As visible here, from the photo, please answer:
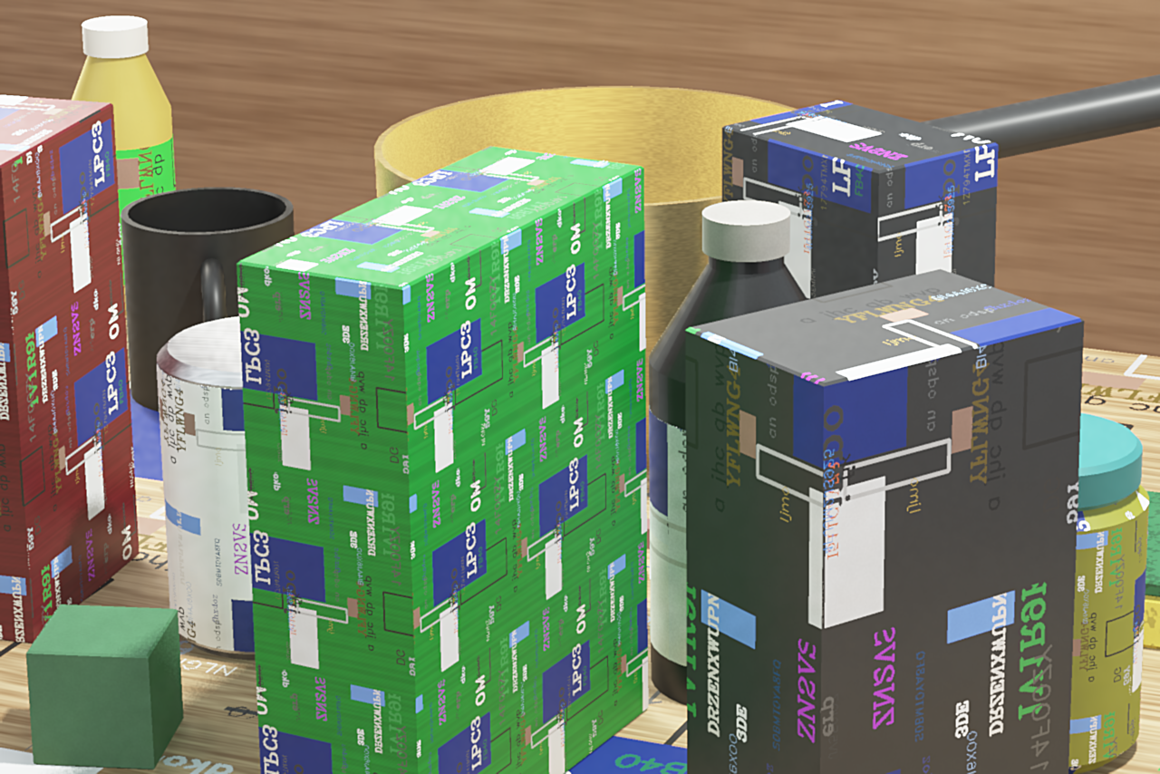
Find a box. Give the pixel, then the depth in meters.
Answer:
(450, 472), 1.079 meters

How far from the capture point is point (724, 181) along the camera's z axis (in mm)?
1334

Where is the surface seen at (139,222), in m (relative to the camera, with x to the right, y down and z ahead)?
(-0.194, -0.072, 1.549)

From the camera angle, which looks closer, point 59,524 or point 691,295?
point 691,295

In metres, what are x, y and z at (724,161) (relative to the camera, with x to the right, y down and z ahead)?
(0.055, -0.085, 1.332)

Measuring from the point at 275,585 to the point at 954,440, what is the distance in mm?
218

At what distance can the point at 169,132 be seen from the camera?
1.656 meters

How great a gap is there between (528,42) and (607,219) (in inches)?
29.87

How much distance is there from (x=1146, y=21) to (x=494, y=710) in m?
0.752

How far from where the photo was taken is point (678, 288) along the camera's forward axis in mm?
1428

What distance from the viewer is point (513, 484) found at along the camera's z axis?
111.5 cm

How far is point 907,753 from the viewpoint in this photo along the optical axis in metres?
1.063

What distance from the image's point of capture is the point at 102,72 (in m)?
1.636

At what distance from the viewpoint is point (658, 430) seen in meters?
1.208

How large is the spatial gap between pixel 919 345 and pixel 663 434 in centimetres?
18.6

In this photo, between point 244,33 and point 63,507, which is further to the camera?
point 244,33

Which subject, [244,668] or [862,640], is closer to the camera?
[862,640]

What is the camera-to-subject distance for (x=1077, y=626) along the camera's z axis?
3.763 feet
